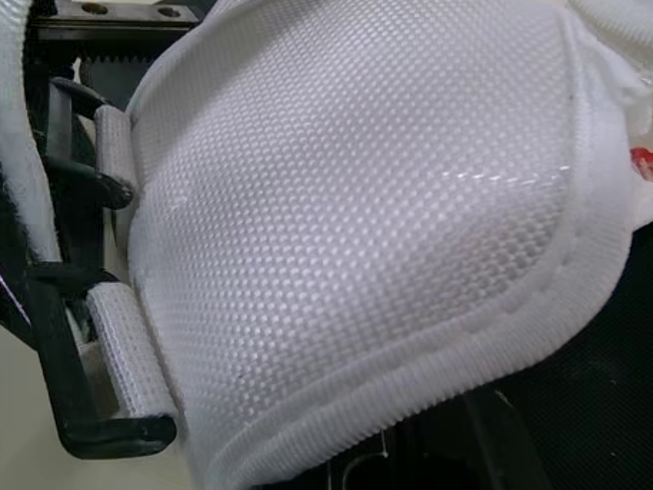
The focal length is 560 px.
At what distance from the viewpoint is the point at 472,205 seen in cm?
6.1

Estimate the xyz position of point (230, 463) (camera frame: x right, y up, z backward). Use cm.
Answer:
(-1.1, -2.6, -6.4)

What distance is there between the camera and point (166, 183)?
9.0cm

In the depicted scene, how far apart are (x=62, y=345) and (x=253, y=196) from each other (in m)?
0.04

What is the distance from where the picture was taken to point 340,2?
8.9cm

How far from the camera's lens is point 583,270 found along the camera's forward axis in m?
0.06

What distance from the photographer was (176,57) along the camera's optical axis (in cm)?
10.7

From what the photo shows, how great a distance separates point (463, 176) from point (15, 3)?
7.0cm

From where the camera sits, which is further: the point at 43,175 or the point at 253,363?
the point at 43,175

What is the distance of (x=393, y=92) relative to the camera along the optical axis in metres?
0.07

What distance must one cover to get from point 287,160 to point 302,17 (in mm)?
31

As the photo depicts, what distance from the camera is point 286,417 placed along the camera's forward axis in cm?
5.9

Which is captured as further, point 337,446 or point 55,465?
point 55,465

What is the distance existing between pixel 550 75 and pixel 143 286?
6.7 cm

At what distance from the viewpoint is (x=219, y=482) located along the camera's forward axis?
0.216 feet

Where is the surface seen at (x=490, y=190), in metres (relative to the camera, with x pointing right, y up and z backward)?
(0.018, 0.006, -0.061)

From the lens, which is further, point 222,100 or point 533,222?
point 222,100

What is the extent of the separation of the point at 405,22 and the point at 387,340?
1.86 inches

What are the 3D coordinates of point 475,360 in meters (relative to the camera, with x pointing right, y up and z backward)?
(0.016, -0.013, -0.060)

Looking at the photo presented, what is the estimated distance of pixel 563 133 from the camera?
0.07 m
